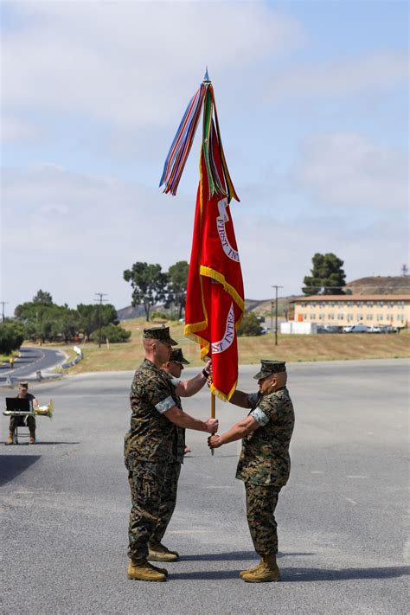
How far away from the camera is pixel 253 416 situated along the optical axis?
21.6 feet

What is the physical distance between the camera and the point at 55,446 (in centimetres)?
1616

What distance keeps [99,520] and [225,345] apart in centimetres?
288

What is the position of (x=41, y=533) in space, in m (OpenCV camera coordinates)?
(-1.78, 2.45, 8.16)

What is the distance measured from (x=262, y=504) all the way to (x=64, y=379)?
40706 millimetres

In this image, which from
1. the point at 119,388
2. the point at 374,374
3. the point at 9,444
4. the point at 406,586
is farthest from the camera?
the point at 374,374

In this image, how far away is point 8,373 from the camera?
56.5m

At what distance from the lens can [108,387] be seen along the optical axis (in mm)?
37688

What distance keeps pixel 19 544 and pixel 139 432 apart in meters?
2.03

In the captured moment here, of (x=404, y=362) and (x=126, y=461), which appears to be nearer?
(x=126, y=461)

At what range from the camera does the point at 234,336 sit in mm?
7746

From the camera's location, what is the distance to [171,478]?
714 centimetres

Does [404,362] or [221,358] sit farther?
[404,362]

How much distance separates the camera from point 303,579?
22.0 ft

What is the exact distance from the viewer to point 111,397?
101 feet

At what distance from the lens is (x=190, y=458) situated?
48.7 feet

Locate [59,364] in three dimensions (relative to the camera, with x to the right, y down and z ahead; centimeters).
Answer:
(-1380, 540, 7119)

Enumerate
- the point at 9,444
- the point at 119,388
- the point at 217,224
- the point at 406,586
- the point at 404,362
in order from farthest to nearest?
the point at 404,362
the point at 119,388
the point at 9,444
the point at 217,224
the point at 406,586

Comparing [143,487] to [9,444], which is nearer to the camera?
[143,487]

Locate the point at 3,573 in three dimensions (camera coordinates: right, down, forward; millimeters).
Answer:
(-1799, 2366, 6699)

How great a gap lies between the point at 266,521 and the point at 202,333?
225 centimetres

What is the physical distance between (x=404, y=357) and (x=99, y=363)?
1126 inches

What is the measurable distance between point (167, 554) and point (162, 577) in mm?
664
